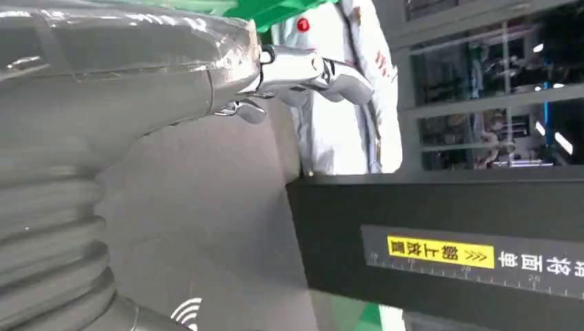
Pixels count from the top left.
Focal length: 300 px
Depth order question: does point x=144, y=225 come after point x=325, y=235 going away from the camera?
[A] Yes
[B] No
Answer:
B
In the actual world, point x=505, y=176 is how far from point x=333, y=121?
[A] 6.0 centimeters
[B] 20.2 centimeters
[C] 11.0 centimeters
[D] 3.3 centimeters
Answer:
B
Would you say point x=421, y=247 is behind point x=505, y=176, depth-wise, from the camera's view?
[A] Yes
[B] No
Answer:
A
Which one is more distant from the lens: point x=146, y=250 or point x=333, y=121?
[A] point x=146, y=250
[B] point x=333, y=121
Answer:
B
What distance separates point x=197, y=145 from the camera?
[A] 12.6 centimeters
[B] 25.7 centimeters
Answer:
B
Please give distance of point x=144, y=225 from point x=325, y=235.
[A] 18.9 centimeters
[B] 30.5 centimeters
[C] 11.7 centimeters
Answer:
A
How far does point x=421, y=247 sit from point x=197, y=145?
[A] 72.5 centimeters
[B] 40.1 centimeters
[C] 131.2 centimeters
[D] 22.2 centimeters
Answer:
D
